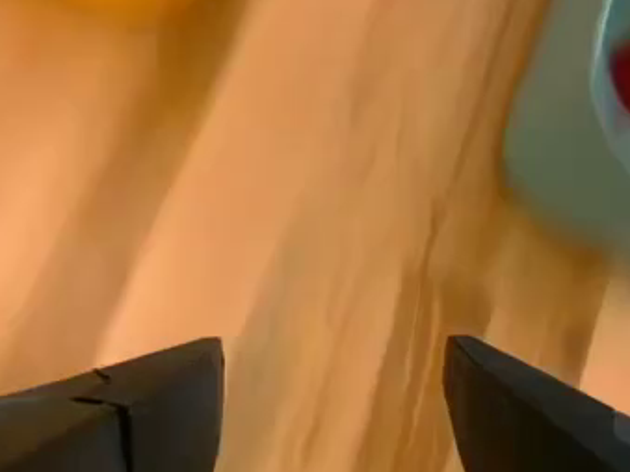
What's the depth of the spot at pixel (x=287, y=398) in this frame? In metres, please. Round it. It's 0.21 m away.
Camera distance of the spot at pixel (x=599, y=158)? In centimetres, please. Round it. Somewhere near 18 cm.
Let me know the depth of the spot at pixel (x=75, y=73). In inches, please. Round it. Close to 9 in.
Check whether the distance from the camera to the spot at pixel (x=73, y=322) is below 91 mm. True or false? False.
